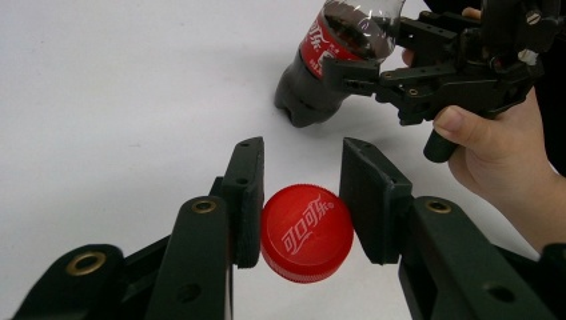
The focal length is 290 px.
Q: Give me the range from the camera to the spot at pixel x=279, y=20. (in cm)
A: 33.8cm
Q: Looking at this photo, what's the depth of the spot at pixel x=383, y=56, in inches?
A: 8.5in
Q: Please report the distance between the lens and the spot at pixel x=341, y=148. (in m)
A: 0.295m
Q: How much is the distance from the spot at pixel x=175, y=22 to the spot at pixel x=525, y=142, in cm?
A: 30.7cm
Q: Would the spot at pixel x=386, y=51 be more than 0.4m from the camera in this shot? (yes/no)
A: no
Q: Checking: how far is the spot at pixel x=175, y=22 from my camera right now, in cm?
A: 27.4cm
